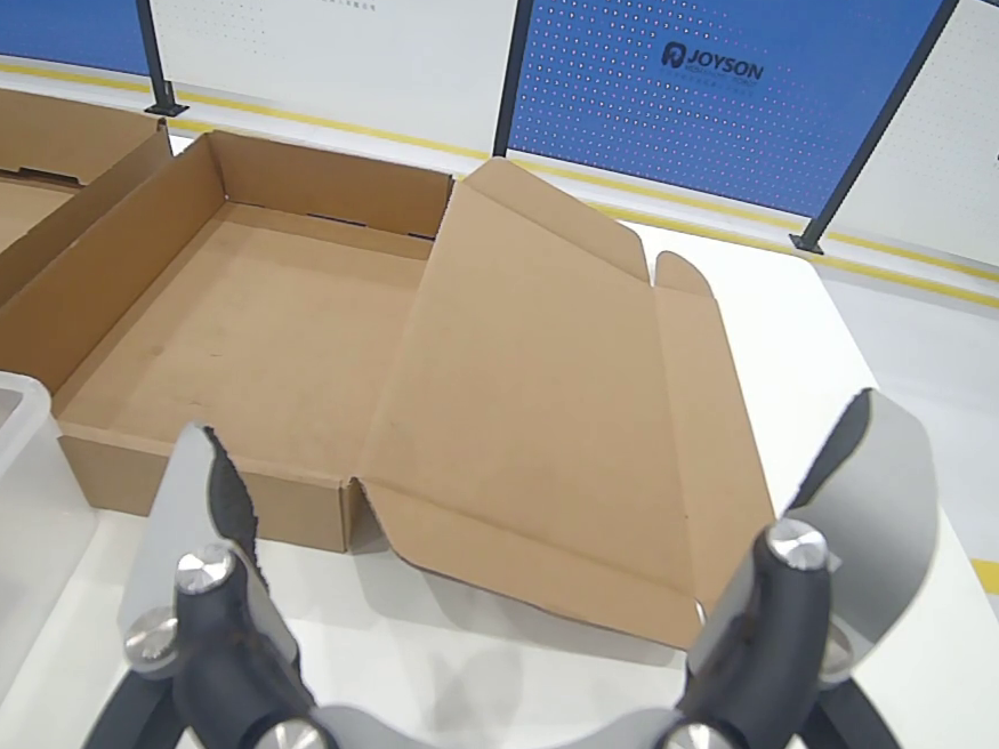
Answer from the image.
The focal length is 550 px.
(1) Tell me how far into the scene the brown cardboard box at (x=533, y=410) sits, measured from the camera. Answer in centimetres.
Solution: 33.6 centimetres from the camera.
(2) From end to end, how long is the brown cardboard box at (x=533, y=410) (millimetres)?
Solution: It's about 481 millimetres long.
